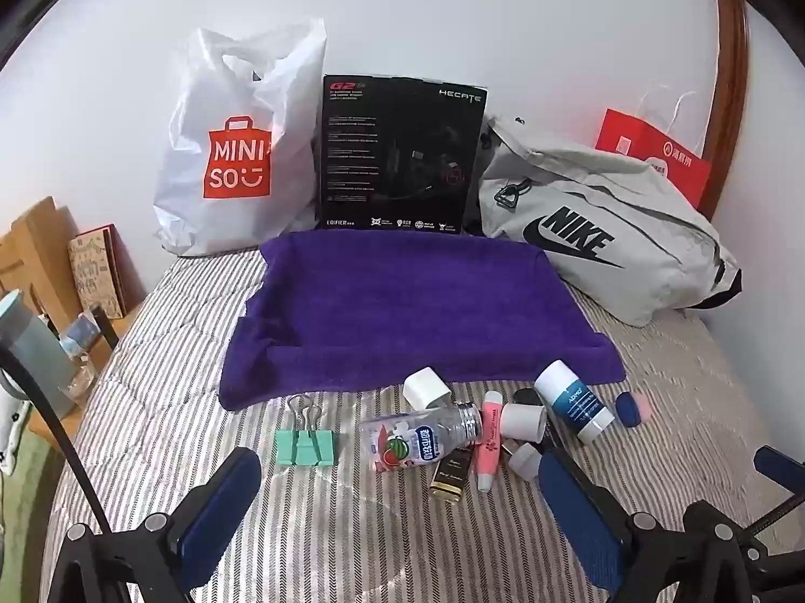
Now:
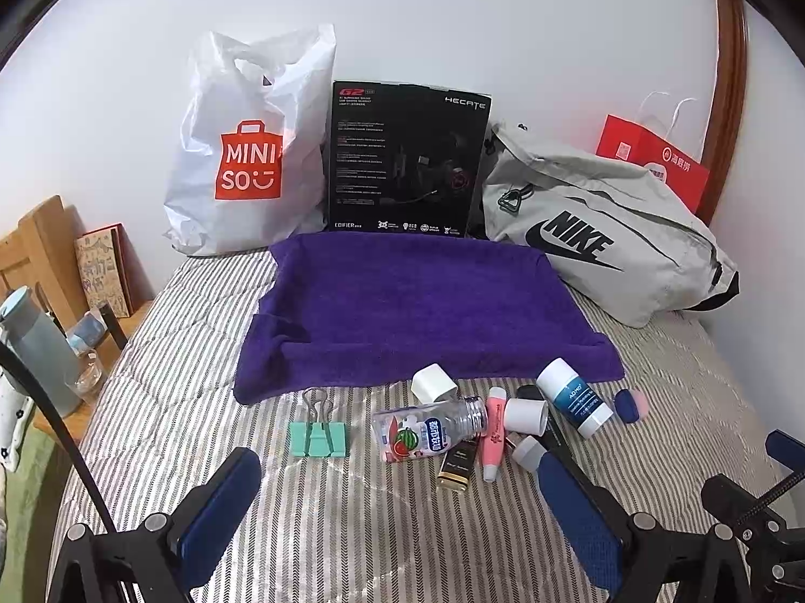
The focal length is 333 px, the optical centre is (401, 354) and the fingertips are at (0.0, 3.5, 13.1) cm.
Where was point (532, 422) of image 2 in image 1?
[530, 428]
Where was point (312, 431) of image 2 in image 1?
[299, 439]
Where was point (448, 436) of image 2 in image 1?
[441, 444]
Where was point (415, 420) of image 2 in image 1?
[406, 428]
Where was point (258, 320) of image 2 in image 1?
[244, 323]
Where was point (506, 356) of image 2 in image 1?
[504, 358]
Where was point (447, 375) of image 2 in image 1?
[441, 379]
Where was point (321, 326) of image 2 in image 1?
[311, 328]
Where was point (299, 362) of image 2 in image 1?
[287, 366]
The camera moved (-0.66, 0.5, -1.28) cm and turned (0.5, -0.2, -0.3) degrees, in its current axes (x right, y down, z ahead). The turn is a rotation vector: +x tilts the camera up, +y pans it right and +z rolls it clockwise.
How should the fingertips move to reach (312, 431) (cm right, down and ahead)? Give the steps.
Same point in image 1: (299, 439)
Lens distortion: too large to triangulate
Depth ≈ 23.5 cm
Right of the camera ≈ -6.5 cm
Down from the camera ≈ 5.6 cm
From the fingertips = (right, down, depth) - fingertips = (-6.5, 5.6, 23.5) - (0.0, 3.5, 13.1) = (-6.5, 2.1, 10.4) cm
Between the fingers? no
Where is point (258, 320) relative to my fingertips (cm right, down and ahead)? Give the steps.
Same point in image 1: (244, 323)
Lens distortion: too large to triangulate
Depth ≈ 25.8 cm
Right of the camera ≈ -11.9 cm
Down from the camera ≈ -2.8 cm
From the fingertips = (right, down, depth) - fingertips = (-11.9, -2.8, 25.8) - (0.0, 3.5, 13.1) = (-11.9, -6.3, 12.7) cm
Between the fingers? no
